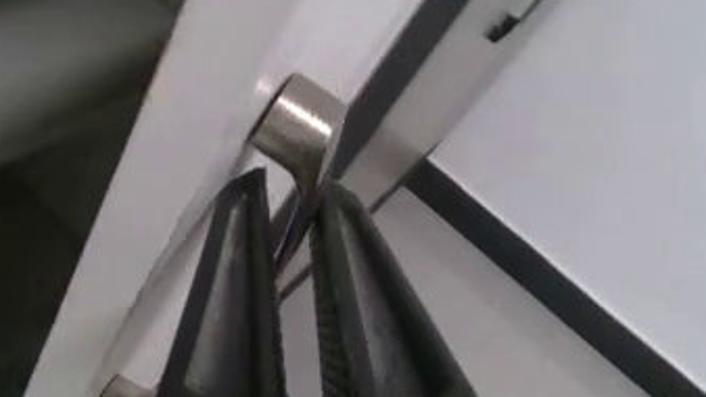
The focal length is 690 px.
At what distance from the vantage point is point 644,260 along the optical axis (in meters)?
1.17

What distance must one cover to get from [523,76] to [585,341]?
1.621 ft

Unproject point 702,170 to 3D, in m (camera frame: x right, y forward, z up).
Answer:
(0.496, 1.084, 0.039)

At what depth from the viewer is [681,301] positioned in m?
1.18

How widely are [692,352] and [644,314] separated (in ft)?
0.31

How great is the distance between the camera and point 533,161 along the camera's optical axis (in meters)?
1.18

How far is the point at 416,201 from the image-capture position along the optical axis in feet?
4.25

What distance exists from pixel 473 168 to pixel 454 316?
0.26 metres

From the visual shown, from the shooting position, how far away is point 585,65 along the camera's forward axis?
1.09 metres

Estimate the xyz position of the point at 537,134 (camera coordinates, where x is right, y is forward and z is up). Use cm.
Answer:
(28.6, 116.0, 10.1)

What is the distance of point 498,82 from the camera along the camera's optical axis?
3.770 ft

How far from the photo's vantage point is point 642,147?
1.10 metres

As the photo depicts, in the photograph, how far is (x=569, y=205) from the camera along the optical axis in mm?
1188

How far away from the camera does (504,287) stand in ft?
4.20

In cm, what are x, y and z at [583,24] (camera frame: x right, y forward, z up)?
(32.4, 106.2, 25.1)

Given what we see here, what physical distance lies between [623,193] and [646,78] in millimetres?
183
